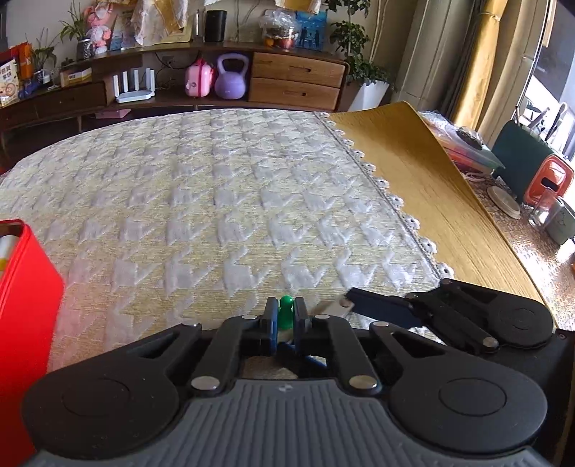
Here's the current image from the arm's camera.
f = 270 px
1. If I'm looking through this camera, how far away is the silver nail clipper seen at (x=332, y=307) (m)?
I'd say 0.177 m.
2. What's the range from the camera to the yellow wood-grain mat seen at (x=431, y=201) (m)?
That's 0.311 m.
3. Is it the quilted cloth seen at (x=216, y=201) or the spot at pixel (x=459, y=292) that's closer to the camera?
That would be the spot at pixel (x=459, y=292).
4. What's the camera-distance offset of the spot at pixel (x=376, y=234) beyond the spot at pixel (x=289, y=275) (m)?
I'd say 0.046 m.
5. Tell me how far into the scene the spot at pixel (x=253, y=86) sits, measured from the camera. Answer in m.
Close to 1.273 m.
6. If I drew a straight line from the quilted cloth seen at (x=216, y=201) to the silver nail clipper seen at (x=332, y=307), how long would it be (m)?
I get 0.142 m.
